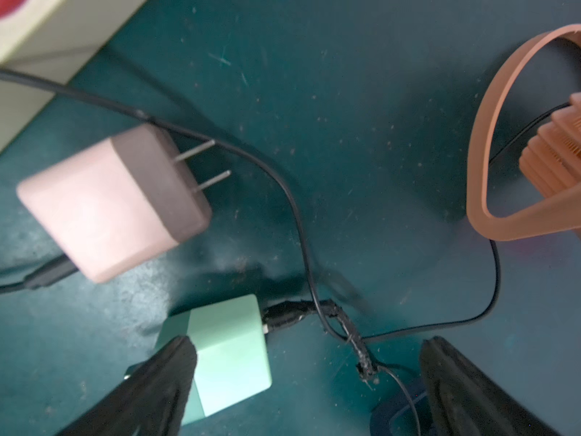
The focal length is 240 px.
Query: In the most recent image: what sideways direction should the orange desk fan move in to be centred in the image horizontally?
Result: left
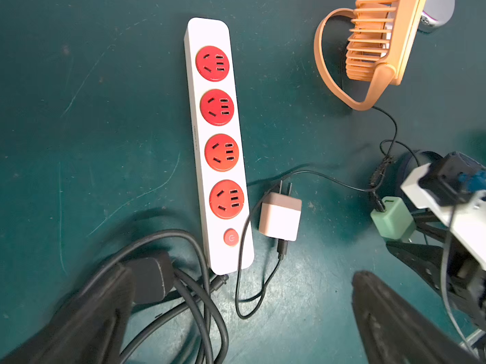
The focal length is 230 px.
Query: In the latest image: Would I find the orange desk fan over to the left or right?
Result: right
